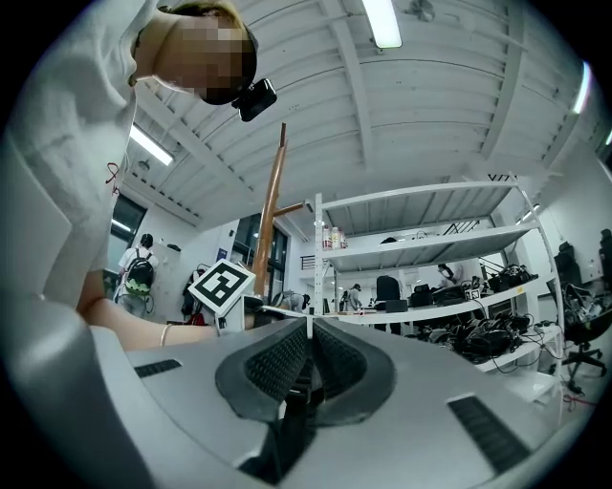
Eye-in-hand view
Looking at this photo, what's the depth of the surface at (201,216)? Round it. -> 10 ft
Depth estimate for the surface at (289,114), please. Round it. -> 4 ft
Estimate the camera's range to the surface at (228,151). Round it. -> 5 ft
In this image, which is closer: the surface at (283,212) or the surface at (190,255)? -> the surface at (283,212)
What is the distance between the camera and the surface at (289,246)? Round it. -> 22 ft
Estimate the true distance between the surface at (289,246) and the surface at (216,234). Round it. -> 11 ft
